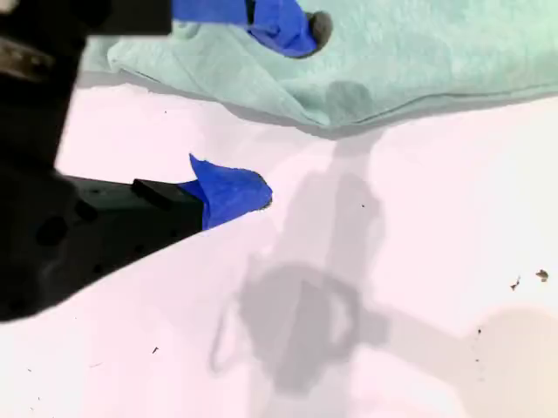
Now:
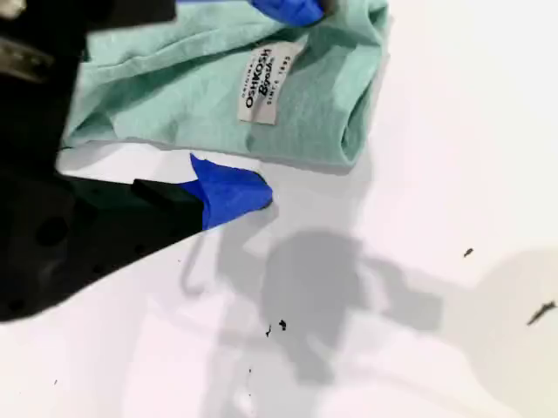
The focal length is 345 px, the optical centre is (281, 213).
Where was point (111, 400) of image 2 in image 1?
[230, 403]
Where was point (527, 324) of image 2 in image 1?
out of view
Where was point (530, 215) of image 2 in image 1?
out of view
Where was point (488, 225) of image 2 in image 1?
out of view
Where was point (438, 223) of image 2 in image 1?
out of view
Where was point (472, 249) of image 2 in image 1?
out of view
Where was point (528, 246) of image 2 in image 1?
out of view
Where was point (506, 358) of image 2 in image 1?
out of view
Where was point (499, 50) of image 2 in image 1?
out of view
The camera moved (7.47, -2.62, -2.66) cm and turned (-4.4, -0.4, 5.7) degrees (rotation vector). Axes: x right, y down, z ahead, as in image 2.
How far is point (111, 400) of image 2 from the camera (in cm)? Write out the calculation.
Match in image 1: (230, 403)
Lens distortion: small
Corrected for the turn = (230, 403) rotated by (4.4, 0.4, -5.7) degrees = (251, 373)
Parallax in x = 251 - 111 = 140 px
Pixels from centre = 251 - 281 = -30 px
Depth = (focal length * move right - pixels from centre * move ahead) / parallax = (345 * 7.47 - (-30) * (-2.66)) / 140 = (2577.15 - 79.8) / 140 = 2497.35 / 140 = 17.8 cm
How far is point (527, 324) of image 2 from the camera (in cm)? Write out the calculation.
Match in image 1: out of view, so can't triangulate
Depth by eye ~ 7.5 cm
